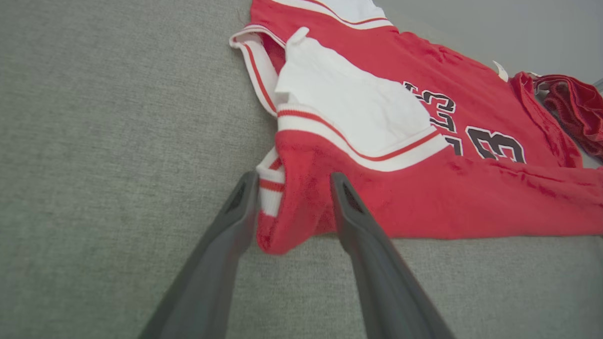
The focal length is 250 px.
In this image, the depth of the point at x=146, y=36 is roughly 16.5 cm.
Looking through the camera, the point at x=197, y=281 is about 6.3 cm away.
How much farther the point at x=504, y=311 is than the point at x=122, y=110 from the camera: 3.7 cm.
Relative to the camera, the point at x=153, y=290 sits at a depth of 10.9 cm.
Going straight from the point at x=119, y=225 to the point at x=504, y=311 covers 25.2 cm.
Measured in 3D, the distance from the point at x=122, y=110 to the point at x=197, y=281 is 12.1 cm.
